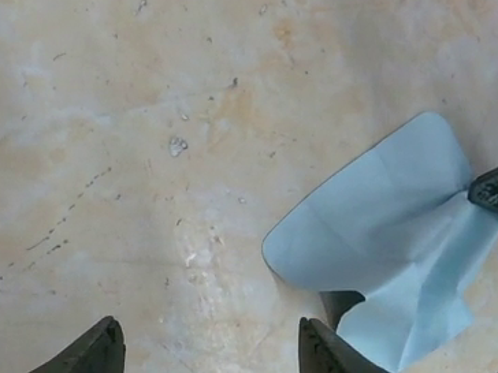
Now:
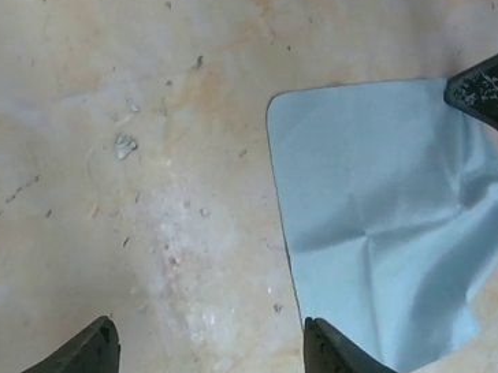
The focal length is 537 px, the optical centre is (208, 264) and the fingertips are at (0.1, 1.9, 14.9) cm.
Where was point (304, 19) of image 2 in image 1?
[317, 50]
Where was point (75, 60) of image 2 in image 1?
[139, 80]
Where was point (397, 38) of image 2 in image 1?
[396, 64]
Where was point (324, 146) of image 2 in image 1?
[339, 150]
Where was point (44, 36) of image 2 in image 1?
[116, 62]
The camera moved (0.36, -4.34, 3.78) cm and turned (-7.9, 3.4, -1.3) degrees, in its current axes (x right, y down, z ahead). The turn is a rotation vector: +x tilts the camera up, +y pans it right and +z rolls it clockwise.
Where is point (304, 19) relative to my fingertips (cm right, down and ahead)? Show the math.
Match in image 1: (317, 50)
Lens distortion: small
Without the rotation = (317, 50) rotated by (7.9, -3.4, 1.3) degrees = (296, -36)
Shift in y = -36 - 19 = -55 px
Pixels from centre = -36 - 264 = -300 px
Depth = (focal length * move down - pixels from centre * move ahead) / shift = (537 * (-4.34) - (-300) * 3.78) / (-55) = (-2330.58 - (-1134)) / (-55) = -1196.58 / (-55) = 21.8 cm
Right of the camera: about 3.9 cm
Down from the camera: about -10.1 cm
Offset = (right, down, depth) - fingertips = (3.9, -10.1, 21.8) - (0.1, 1.9, 14.9) = (3.8, -12.0, 6.9) cm
Between the fingers? no
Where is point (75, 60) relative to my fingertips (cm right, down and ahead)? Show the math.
Match in image 1: (139, 80)
Lens distortion: small
Without the rotation = (139, 80) rotated by (7.9, -3.4, 1.3) degrees = (106, -12)
Shift in y = -12 - 60 = -72 px
Pixels from centre = -12 - 264 = -276 px
Depth = (focal length * move down - pixels from centre * move ahead) / shift = (537 * (-4.34) - (-276) * 3.78) / (-72) = (-2330.58 - (-1043.28)) / (-72) = -1287.3 / (-72) = 17.9 cm
Right of the camera = (x - centre x) * depth / focal length = (75 - 208) * 17.9 / 537 = -4.4 cm
Down from the camera = (y - centre y) * depth / focal length = (60 - 264) * 17.9 / 537 = -6.8 cm
Offset = (right, down, depth) - fingertips = (-4.4, -6.8, 17.9) - (0.1, 1.9, 14.9) = (-4.5, -8.7, 3.0) cm
Between the fingers? no
